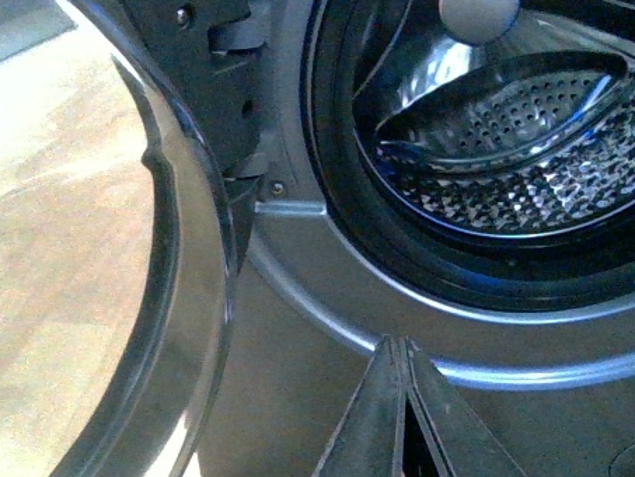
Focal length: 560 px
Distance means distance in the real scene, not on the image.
From the spot at (196,87) to the spot at (529,257) it is 35 cm.
Seen from the camera, the spot at (271,62) lies at a depth of 37 cm.
Along the optical axis, the spot at (262,323) lies beyond the spot at (422,453) by 41 cm.
From where the picture was taken, the spot at (196,87) is about 30 cm away.
